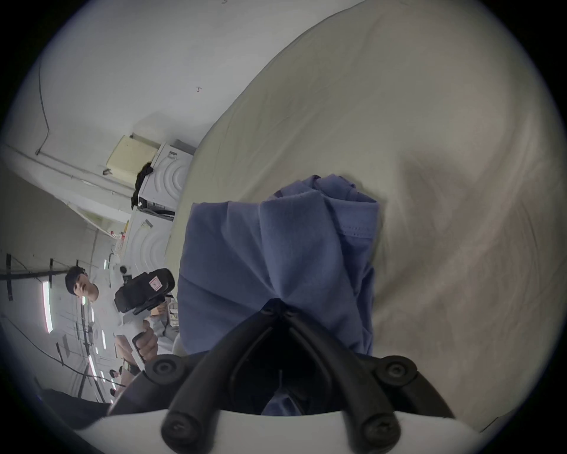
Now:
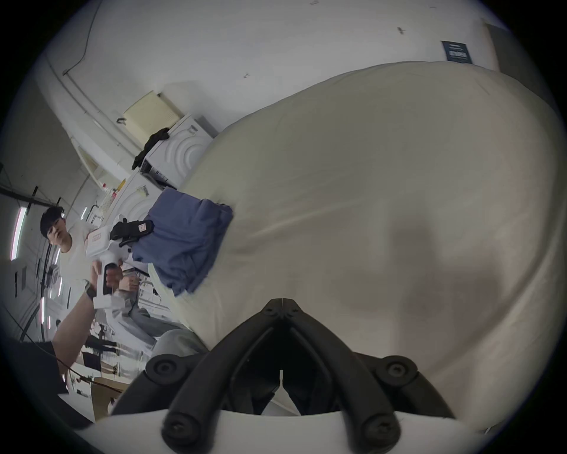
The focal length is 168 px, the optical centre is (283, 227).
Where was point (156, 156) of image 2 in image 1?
[148, 190]
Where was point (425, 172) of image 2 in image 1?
[318, 109]
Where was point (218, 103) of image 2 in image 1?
[185, 123]
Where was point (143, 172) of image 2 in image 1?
[141, 208]
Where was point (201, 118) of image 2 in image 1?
[176, 141]
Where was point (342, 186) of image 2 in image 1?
[255, 159]
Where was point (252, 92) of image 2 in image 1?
[209, 101]
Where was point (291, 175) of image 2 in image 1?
[230, 166]
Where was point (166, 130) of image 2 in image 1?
[149, 164]
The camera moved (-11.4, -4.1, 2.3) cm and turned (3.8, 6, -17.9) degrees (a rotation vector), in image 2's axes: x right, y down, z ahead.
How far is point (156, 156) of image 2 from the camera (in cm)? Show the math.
Match in image 1: (148, 190)
Lens distortion: too large to triangulate
Depth: about 89.1 cm
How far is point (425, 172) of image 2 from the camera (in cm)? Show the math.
Match in image 1: (318, 109)
Lens distortion: too large to triangulate
Depth: about 15.0 cm
